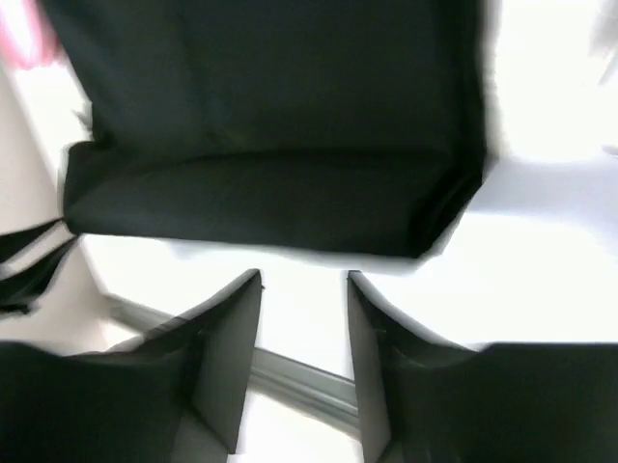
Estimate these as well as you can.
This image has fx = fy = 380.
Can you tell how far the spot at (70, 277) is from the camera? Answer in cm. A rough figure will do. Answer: Maybe 77cm.
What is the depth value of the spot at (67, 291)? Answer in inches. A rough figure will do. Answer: That's 30in.
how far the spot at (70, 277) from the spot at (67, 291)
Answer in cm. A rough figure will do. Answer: I'd say 3cm.
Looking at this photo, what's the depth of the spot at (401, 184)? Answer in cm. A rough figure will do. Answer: Estimated at 22cm.
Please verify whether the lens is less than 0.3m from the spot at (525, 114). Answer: yes
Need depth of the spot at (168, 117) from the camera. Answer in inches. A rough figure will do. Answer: 14in or so.
